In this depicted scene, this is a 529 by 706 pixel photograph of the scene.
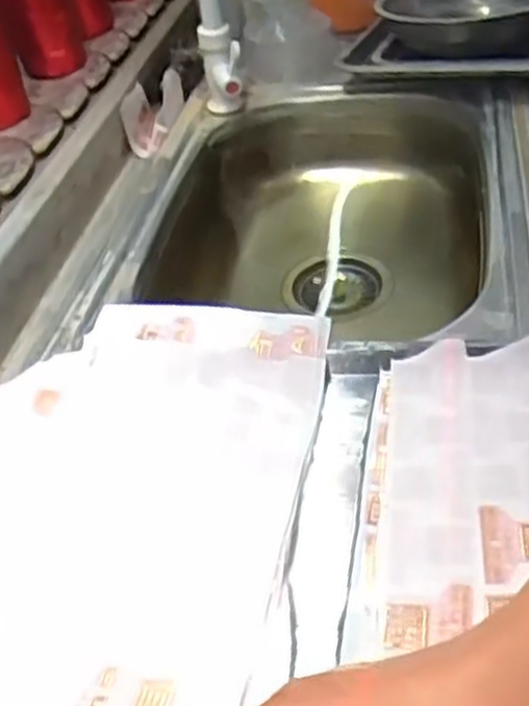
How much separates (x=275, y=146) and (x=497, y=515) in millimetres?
618

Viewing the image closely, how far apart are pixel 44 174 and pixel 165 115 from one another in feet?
0.704

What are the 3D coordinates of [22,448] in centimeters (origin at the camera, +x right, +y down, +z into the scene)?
(-15.2, 5.9, 54.2)

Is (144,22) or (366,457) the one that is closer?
(366,457)

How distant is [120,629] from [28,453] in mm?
147

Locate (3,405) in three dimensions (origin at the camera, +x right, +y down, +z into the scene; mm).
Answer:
(-171, 34, 562)

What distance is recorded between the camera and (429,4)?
963mm

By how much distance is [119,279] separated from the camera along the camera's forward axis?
2.286ft

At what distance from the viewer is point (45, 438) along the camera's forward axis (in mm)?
547

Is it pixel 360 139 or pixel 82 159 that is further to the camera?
pixel 360 139

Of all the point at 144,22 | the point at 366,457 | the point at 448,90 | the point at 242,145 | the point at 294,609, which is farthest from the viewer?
the point at 144,22

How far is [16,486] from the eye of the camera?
52.0 centimetres

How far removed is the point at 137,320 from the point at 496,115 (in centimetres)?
45.4

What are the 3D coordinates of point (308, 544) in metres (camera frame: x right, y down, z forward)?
(0.025, 0.104, 0.457)

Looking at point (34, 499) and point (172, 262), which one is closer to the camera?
point (34, 499)

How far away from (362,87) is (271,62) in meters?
0.130

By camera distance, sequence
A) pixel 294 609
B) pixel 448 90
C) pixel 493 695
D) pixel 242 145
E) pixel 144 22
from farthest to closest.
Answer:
pixel 144 22, pixel 242 145, pixel 448 90, pixel 294 609, pixel 493 695

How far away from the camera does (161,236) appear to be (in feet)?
2.554

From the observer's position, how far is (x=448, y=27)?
82.3 cm

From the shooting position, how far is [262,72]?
0.968 m

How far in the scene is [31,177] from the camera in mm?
800

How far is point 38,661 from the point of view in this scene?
17.00 inches

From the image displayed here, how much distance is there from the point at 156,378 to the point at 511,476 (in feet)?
0.800
